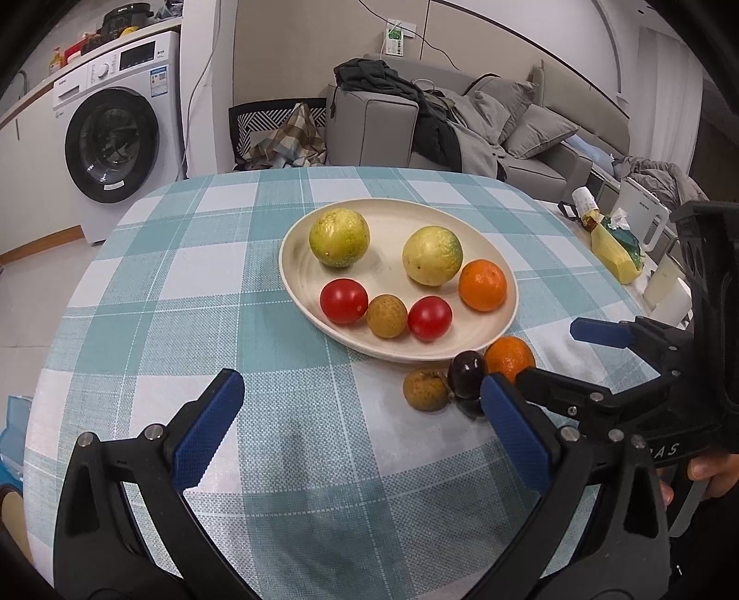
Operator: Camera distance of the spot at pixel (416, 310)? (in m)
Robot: around 0.18 metres
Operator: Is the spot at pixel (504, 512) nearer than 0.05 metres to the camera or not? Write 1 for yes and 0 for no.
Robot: 0
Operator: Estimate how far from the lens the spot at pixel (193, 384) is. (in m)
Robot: around 0.15 metres
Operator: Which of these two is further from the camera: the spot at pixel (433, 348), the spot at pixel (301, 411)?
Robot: the spot at pixel (433, 348)
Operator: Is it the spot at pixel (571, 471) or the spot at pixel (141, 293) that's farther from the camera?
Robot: the spot at pixel (141, 293)
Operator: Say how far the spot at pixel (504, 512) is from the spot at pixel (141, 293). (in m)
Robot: around 0.32 metres
